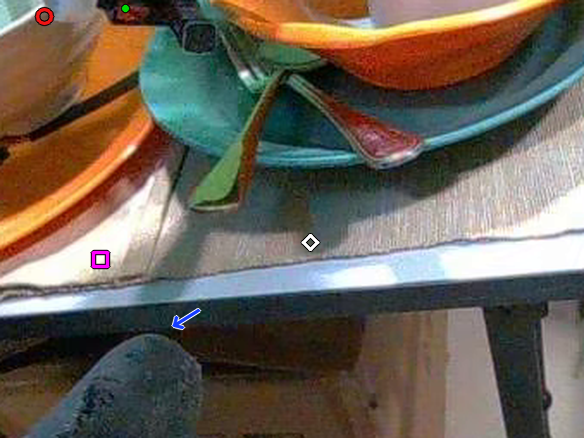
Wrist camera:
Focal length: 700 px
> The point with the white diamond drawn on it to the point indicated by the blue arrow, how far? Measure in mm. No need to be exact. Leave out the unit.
68
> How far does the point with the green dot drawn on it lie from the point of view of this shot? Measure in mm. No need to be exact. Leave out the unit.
267
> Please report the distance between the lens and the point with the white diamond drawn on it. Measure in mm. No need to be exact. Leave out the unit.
279
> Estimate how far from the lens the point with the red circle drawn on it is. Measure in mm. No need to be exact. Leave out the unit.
352
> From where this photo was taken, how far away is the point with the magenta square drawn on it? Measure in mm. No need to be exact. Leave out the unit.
314
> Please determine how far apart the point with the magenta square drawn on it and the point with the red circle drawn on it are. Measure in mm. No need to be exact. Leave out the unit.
122
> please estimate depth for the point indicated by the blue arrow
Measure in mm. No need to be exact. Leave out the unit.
295
